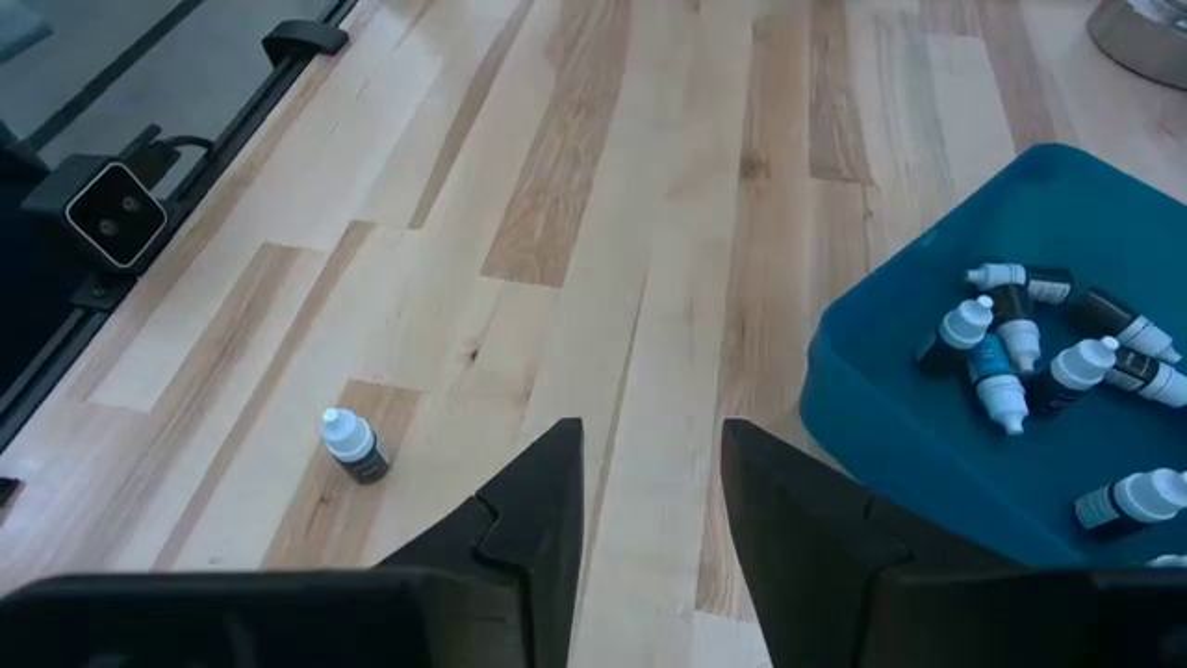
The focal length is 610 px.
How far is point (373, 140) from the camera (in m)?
0.396
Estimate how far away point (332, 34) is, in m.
0.454
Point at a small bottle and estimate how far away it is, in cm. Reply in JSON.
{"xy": [347, 435], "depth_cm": 23.9}
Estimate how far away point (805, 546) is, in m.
0.072
